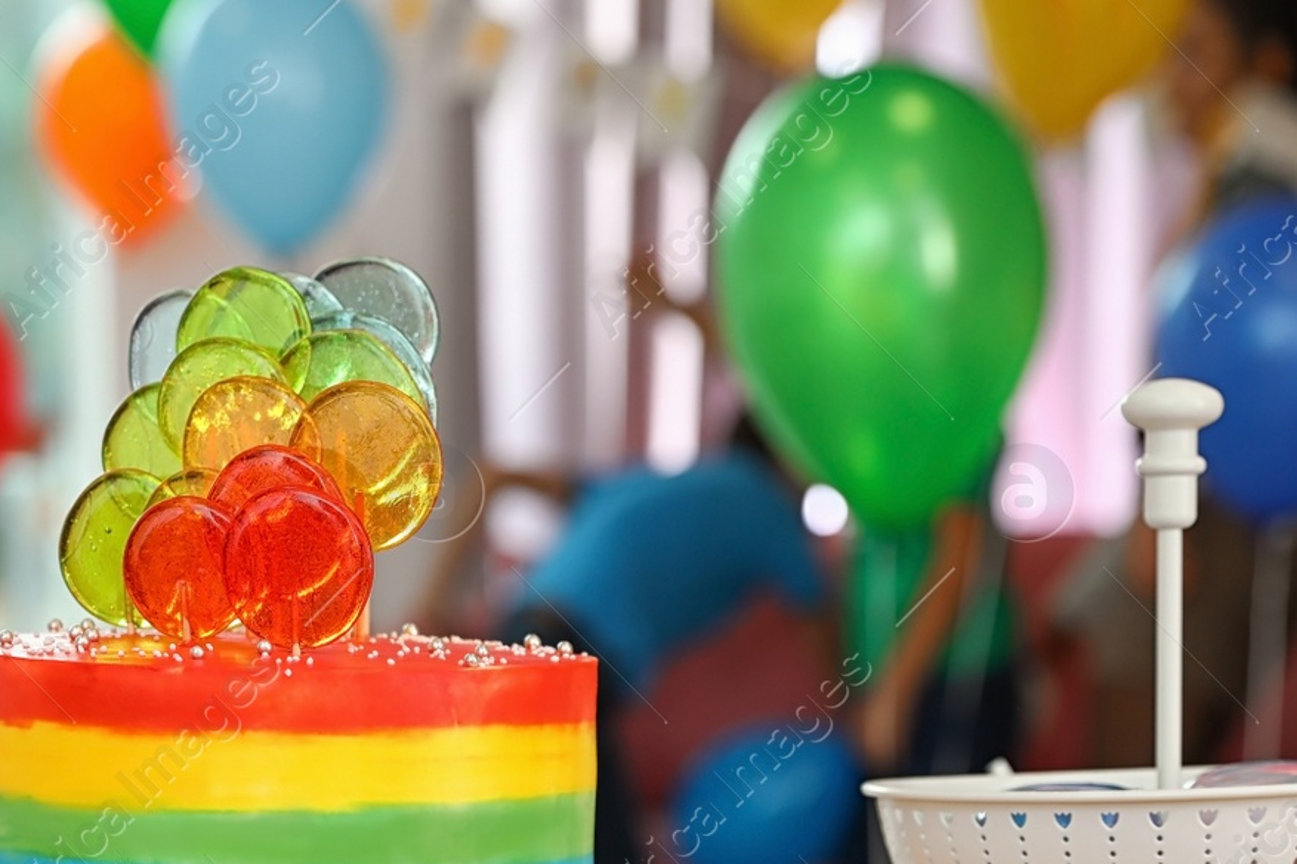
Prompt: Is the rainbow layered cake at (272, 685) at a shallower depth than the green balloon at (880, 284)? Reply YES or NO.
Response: YES

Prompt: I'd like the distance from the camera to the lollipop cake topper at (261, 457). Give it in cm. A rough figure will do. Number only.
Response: 134

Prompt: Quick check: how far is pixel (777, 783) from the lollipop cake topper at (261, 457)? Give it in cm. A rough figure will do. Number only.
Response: 174

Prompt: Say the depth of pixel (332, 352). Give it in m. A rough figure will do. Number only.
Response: 1.40

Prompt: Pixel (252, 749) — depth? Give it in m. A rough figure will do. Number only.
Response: 1.32

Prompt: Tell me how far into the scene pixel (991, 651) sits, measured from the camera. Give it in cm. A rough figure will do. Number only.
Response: 306

